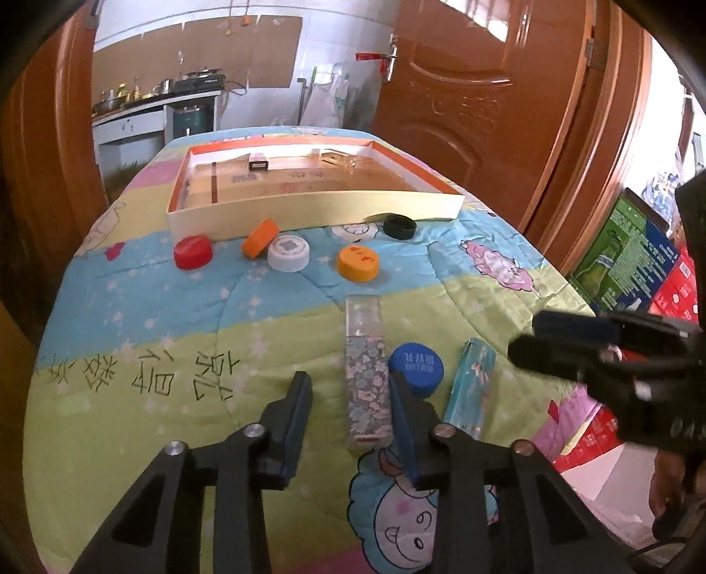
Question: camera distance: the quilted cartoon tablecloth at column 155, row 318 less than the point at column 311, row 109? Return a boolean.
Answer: true

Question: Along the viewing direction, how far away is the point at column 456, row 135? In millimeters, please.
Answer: Close to 647 millimeters.

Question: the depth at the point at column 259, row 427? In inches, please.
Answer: Close to 3.1 inches.

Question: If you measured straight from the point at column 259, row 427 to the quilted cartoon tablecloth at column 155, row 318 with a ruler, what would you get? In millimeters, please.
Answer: They're about 107 millimeters apart.

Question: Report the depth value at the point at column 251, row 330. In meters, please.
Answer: 0.143 meters.

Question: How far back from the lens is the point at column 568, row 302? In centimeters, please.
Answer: Roughly 23.2 centimeters from the viewpoint.

